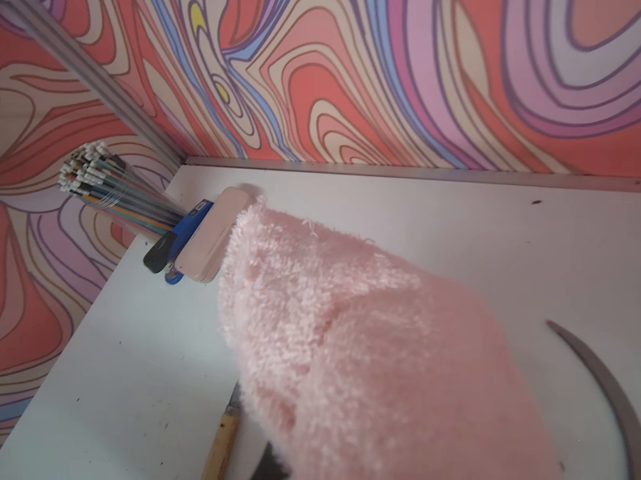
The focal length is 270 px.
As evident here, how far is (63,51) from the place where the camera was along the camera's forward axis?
1.580 feet

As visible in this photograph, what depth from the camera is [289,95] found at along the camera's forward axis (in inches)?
16.29

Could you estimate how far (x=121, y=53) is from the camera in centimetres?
47.6

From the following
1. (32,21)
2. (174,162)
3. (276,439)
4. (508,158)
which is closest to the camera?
(276,439)

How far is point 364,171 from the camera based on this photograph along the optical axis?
44.7cm

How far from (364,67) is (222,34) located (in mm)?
205

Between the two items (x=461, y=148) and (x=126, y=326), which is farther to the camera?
(x=126, y=326)

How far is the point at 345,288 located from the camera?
8.2cm

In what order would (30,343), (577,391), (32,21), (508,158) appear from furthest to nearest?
(30,343)
(32,21)
(508,158)
(577,391)

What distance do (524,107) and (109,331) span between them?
69.5 centimetres

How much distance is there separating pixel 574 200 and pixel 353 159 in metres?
0.304

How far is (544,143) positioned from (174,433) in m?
0.577

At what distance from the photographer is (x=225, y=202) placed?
0.481 meters

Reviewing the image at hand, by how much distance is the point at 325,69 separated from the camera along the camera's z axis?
14.06 inches

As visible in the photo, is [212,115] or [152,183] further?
[212,115]

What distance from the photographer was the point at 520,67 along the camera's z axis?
269 mm

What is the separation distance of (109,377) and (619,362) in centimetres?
64.4

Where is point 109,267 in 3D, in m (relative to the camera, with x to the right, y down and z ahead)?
(-0.469, 0.056, 0.608)

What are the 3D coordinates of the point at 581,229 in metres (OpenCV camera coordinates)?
(0.290, -0.012, 0.291)

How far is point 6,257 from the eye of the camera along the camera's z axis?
0.475 m

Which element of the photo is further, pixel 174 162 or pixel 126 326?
pixel 174 162

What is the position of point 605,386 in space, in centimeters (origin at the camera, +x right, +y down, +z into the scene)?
(25.1, 12.0, 23.1)

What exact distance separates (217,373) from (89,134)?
1.701 feet
